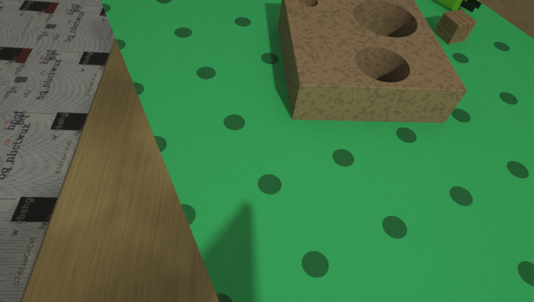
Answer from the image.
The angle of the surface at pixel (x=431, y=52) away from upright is 90 deg.
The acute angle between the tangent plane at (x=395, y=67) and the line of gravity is 0 deg.
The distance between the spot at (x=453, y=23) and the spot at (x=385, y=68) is 10.8 cm.
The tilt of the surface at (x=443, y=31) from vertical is 0 deg.
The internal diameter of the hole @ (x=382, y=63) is 4.0 cm.
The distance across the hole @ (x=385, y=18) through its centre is 5.4 cm.
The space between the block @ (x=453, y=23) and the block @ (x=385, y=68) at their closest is 3.7 cm.
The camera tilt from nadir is 39 deg.
